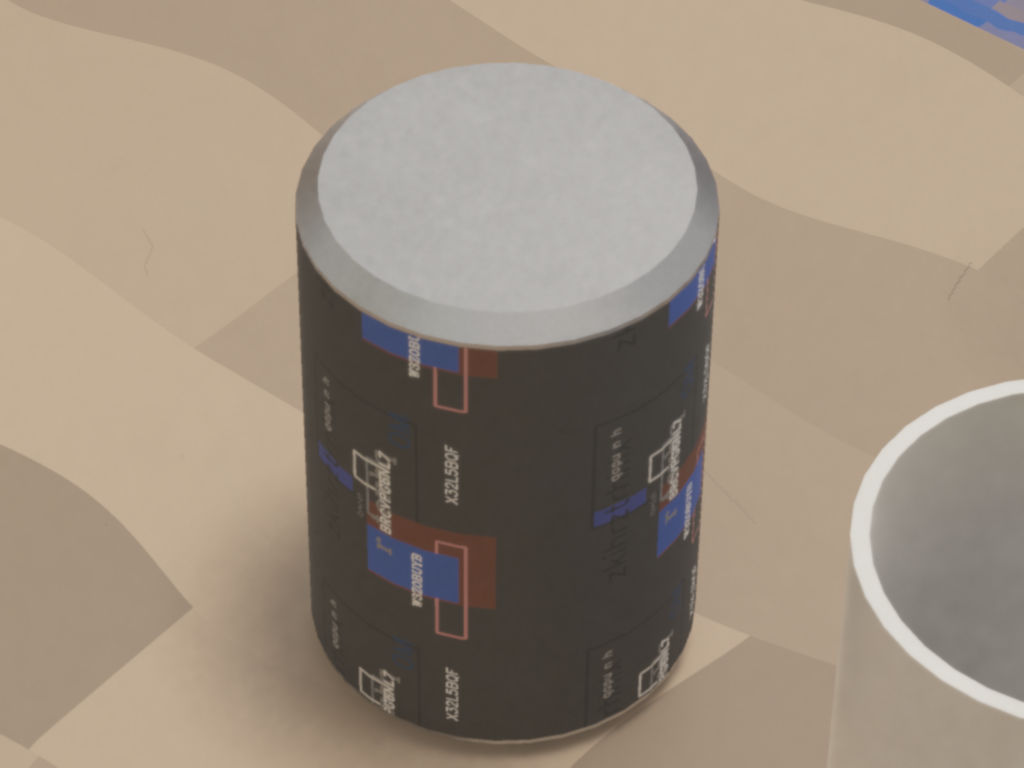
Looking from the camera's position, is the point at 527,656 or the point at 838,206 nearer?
the point at 527,656

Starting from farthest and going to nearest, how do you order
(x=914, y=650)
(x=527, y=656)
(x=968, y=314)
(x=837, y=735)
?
(x=968, y=314) → (x=527, y=656) → (x=837, y=735) → (x=914, y=650)

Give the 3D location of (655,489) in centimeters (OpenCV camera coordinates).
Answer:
(2.6, 1.9, 68.4)

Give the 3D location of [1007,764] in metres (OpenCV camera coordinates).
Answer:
(0.076, 0.059, 0.591)

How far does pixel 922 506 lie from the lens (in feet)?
2.10

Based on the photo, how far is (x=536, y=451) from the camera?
662 mm

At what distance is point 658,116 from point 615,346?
2.04 inches

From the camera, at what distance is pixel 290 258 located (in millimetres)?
817

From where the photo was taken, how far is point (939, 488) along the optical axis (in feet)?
2.10

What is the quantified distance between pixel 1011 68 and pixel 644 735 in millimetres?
216

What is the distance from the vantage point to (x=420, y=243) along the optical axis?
0.66 meters

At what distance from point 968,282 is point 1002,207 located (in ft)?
0.09

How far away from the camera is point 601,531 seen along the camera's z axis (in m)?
0.68

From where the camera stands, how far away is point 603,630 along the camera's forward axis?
70.0 cm

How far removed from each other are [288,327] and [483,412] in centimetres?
15.3

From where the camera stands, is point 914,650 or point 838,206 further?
point 838,206

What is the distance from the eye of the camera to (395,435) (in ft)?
2.19

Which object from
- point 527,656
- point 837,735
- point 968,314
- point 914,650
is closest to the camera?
point 914,650

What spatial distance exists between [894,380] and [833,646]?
0.248 ft

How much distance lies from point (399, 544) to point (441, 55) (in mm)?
209

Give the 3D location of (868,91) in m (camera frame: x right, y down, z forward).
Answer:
(0.080, -0.065, 0.859)

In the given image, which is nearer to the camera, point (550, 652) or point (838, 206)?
point (550, 652)

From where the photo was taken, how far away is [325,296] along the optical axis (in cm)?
66.0
